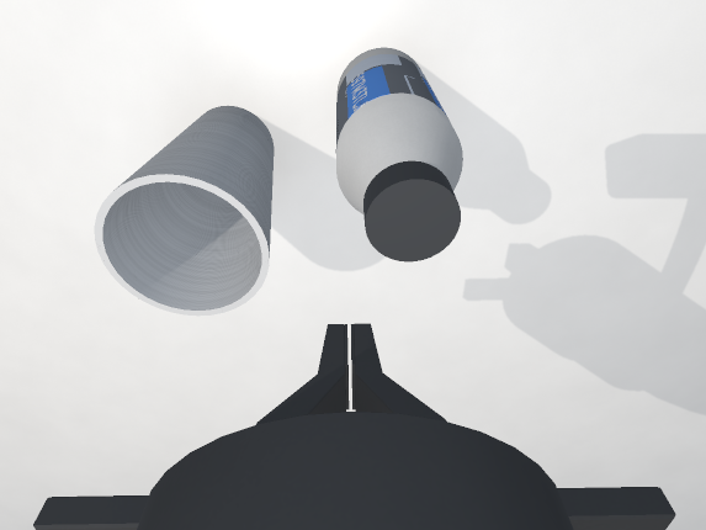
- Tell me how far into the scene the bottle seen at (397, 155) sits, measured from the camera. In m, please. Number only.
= 0.153
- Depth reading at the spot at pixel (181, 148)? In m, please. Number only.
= 0.188
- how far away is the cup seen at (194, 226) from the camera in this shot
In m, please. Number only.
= 0.237
